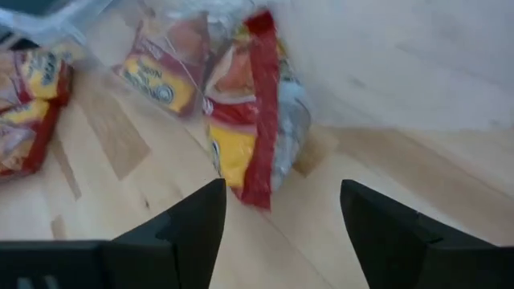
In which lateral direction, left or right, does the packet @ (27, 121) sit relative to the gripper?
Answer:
left
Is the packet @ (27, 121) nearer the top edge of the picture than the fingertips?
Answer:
yes
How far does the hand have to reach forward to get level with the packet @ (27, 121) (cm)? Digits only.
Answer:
23.3
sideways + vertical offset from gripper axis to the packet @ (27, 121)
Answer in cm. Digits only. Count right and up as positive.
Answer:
(-32.0, -3.3)
